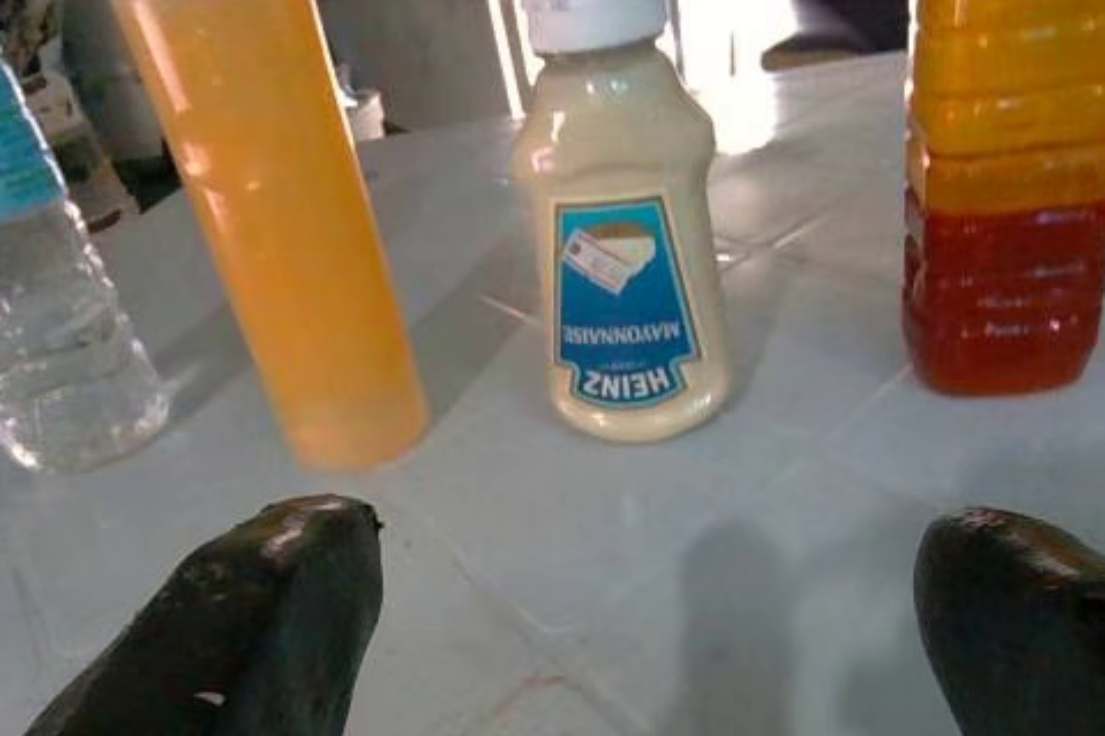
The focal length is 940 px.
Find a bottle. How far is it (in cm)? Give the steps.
Location: (614, 146)
Opposite edges: (533, 205), (704, 193)
Apparent size = √((704 - 533)² + (205 - 193)²) = 171 px
Physical size ≈ 4.8 cm
Distance = focal length · physical size / apparent size = 940 · 4.8 / 171 = 26.4 cm
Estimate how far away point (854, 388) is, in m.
0.303
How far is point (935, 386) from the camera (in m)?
0.292
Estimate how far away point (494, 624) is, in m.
0.244
